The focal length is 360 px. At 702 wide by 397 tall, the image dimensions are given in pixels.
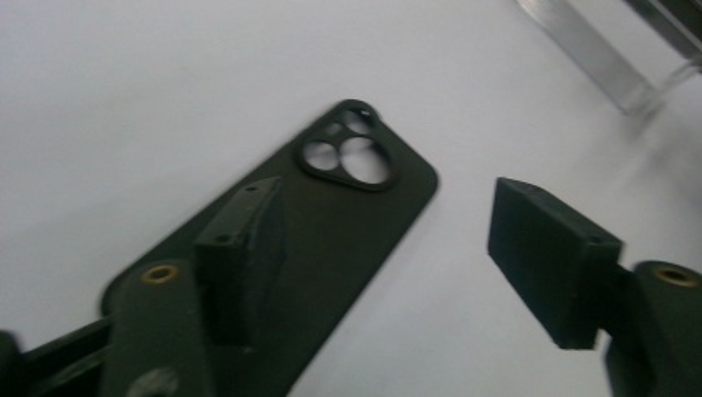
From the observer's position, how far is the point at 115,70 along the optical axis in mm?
178

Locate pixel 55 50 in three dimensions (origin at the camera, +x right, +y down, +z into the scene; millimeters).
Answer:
(-142, -71, 172)

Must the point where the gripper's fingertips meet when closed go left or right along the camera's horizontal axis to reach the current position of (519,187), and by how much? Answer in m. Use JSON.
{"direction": "right", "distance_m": 0.035}

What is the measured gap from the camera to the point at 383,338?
17.0cm

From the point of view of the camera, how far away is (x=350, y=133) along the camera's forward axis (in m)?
0.199

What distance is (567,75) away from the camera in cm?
33.7

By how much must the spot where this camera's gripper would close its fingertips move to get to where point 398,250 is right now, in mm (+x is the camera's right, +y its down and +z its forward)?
(15, 26, 82)

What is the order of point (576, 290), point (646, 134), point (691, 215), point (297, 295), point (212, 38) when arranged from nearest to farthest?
point (576, 290) < point (297, 295) < point (212, 38) < point (691, 215) < point (646, 134)

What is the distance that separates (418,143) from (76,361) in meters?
0.204

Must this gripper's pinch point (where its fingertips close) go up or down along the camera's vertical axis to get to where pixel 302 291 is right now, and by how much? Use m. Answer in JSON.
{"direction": "down", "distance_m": 0.038}

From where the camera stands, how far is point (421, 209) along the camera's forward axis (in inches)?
7.78

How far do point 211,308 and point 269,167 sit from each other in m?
0.108

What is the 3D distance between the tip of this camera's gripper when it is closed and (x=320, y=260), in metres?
0.063

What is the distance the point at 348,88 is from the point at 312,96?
2.7 centimetres

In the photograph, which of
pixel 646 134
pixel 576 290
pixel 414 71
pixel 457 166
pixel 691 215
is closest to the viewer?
pixel 576 290

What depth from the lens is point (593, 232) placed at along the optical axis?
0.072m

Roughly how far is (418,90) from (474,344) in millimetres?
168

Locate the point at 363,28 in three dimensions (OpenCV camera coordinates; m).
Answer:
(0.009, -0.124, 0.261)

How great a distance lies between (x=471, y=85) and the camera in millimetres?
279

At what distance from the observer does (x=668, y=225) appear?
0.294 m

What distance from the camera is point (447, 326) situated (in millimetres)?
185

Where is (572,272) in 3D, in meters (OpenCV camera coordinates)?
(0.045, 0.015, 0.072)

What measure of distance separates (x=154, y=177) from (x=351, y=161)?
0.330 ft

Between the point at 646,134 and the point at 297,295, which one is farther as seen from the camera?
the point at 646,134

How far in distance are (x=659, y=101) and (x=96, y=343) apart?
20.11 inches

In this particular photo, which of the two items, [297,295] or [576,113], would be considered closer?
[297,295]

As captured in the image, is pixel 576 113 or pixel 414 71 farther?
pixel 576 113
